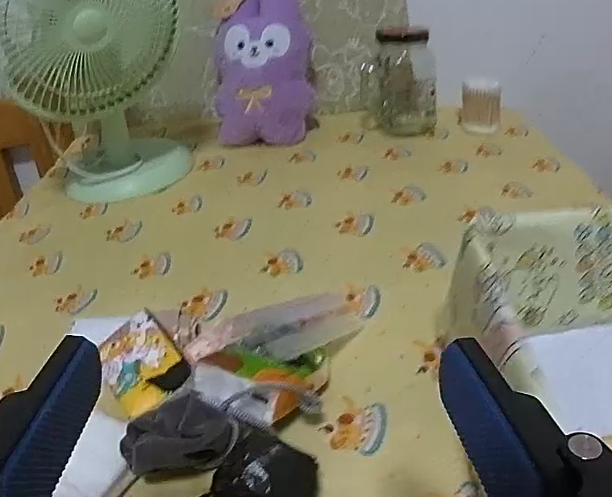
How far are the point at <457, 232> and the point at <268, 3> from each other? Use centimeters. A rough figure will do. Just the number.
42
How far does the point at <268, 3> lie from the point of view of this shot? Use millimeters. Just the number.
625
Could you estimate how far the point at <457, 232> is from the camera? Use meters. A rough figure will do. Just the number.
0.44
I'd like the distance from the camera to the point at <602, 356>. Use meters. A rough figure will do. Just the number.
0.27
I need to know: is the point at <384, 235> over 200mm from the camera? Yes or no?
yes
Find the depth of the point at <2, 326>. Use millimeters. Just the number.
362
